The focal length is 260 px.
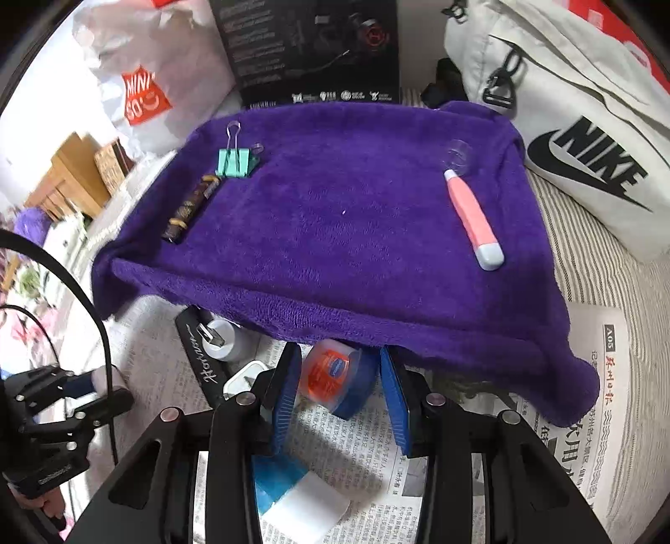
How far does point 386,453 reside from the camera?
0.11 metres

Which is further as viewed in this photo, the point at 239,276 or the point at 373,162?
the point at 373,162

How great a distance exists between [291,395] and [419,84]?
41.4 centimetres

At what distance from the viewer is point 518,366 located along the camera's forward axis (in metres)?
0.09

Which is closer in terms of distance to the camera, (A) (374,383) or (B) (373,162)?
(A) (374,383)

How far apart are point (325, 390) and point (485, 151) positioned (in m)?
0.22

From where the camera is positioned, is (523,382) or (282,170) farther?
(282,170)

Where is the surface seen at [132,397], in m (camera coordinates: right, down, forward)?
(-0.162, 0.088, 0.137)

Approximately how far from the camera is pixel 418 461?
0.11 m

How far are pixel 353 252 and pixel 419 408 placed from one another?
10.9 centimetres

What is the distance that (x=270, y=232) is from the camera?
17.9 centimetres

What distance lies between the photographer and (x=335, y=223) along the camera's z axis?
0.17 meters

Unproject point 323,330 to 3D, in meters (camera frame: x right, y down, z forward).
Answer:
(-0.008, 0.021, 0.114)

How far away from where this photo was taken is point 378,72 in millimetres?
216

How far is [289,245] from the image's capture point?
172mm

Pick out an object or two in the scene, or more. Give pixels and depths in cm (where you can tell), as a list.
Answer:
- black box (310,46)
- pink pen-shaped tube (473,220): 15.0 cm
- purple towel (335,209): 18.1 cm
- pale sling bag (578,105)

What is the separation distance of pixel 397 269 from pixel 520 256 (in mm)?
81

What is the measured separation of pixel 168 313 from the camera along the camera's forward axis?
16.6cm
